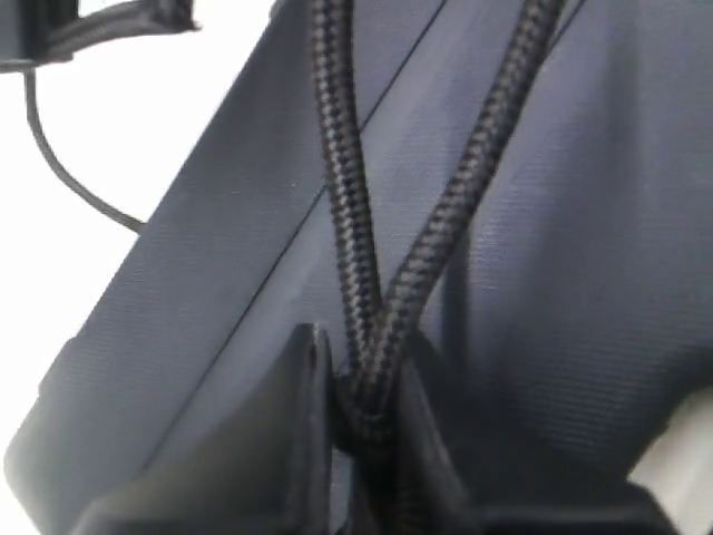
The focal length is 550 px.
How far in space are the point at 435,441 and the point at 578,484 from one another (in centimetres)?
1.8

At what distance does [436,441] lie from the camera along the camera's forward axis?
0.229ft

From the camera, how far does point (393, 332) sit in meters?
0.105

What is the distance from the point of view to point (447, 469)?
2.43 inches

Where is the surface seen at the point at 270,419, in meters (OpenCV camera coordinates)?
(-0.012, 0.025, 0.078)

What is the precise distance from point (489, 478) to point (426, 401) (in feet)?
0.075

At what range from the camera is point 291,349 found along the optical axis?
103 millimetres

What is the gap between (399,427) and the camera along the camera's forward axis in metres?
0.096

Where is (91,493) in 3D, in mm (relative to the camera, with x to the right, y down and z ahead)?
(-85, 81, 180)

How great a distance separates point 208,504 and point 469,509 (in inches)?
0.99

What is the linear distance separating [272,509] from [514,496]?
0.077 feet

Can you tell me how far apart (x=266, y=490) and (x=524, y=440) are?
3.3 centimetres

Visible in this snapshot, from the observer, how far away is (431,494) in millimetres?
62

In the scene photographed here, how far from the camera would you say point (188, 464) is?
67mm

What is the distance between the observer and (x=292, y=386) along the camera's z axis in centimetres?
8.8

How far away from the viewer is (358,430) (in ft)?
0.329

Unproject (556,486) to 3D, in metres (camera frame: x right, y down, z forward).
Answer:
(0.020, 0.025, 0.056)
